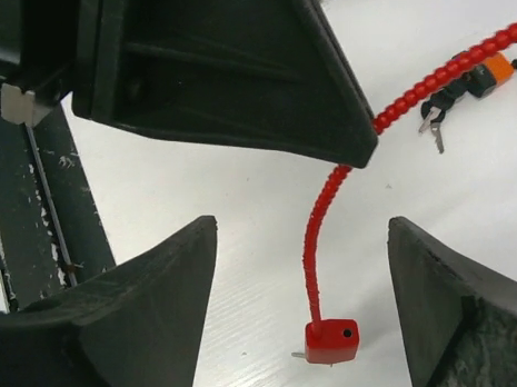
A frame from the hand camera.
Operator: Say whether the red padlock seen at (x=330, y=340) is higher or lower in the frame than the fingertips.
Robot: lower
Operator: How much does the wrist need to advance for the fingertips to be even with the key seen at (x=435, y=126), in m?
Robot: 0.207 m
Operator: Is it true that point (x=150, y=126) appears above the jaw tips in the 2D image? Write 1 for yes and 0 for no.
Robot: 1
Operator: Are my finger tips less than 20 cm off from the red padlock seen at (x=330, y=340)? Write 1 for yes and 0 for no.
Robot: 1
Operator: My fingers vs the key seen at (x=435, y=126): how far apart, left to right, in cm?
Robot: 12.0 cm to the right
